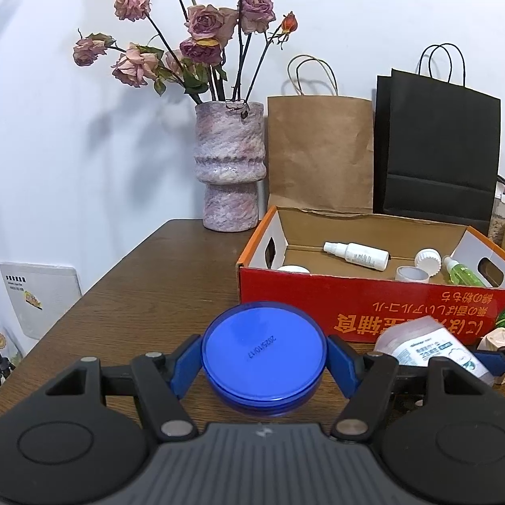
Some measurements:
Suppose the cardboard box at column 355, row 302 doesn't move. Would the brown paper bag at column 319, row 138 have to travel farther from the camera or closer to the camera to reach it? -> Closer.
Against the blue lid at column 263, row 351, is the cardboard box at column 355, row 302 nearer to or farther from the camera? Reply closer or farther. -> Farther.
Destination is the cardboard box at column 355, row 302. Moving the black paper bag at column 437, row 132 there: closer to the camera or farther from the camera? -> Closer.
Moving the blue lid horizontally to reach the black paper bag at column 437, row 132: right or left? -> Right.
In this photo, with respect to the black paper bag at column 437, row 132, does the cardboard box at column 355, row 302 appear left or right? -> Left.
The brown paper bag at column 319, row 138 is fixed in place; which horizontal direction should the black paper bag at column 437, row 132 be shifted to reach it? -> Left.
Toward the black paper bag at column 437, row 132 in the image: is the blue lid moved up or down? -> Up.
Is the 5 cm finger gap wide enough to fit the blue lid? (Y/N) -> N.
